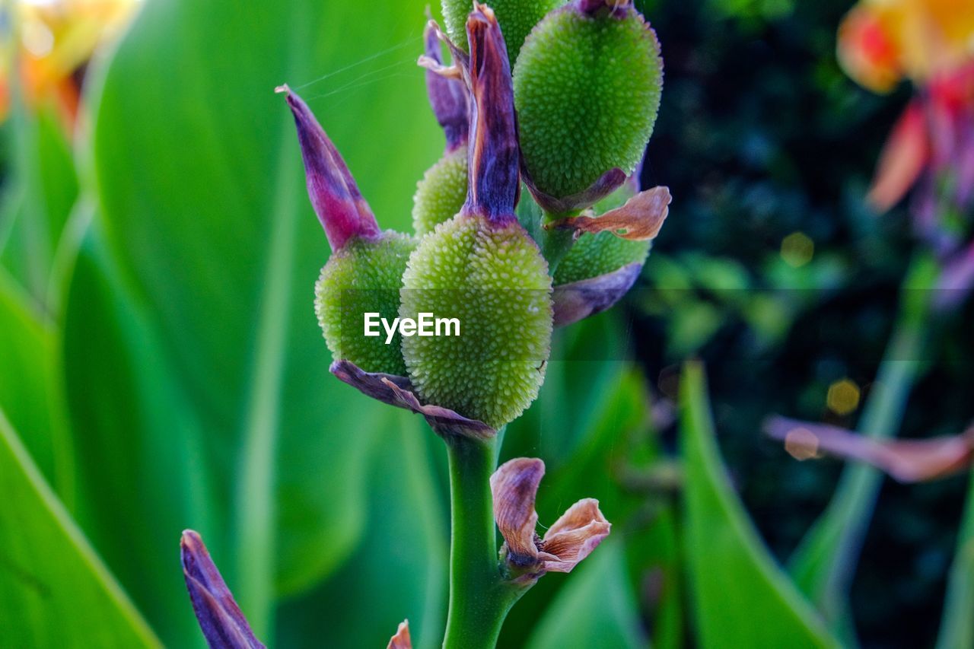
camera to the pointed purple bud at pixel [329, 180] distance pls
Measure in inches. Around 6.8 inches.
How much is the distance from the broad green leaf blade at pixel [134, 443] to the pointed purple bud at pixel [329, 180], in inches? Around 5.5 inches.
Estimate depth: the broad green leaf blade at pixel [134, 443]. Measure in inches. Around 11.5 inches.
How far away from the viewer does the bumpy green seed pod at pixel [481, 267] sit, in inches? Around 6.6 inches.
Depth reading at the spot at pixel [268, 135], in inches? Around 9.9 inches.
